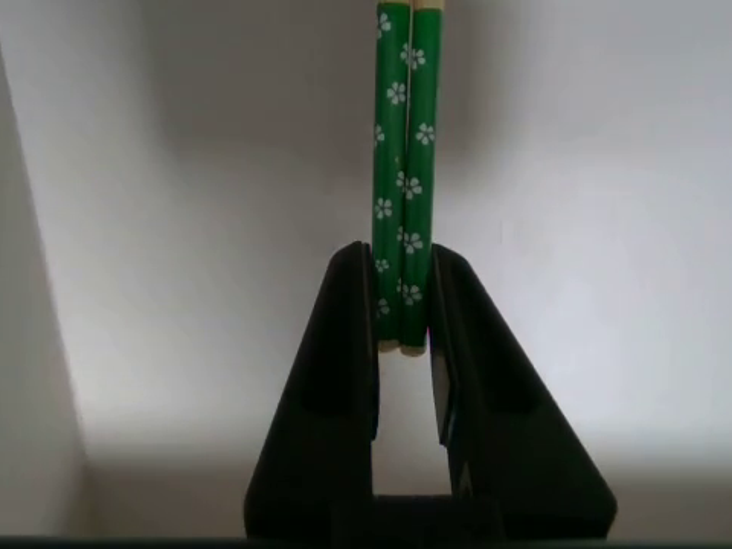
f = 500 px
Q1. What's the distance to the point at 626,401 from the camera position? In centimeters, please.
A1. ~20.9 centimeters

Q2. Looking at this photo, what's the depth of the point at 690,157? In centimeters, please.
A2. ~16.5 centimeters

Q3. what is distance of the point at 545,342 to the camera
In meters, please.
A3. ~0.195 meters

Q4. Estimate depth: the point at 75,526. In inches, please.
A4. ~8.0 inches

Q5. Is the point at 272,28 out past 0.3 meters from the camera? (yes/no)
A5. No

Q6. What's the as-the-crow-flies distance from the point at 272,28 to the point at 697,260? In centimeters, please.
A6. ~17.0 centimeters

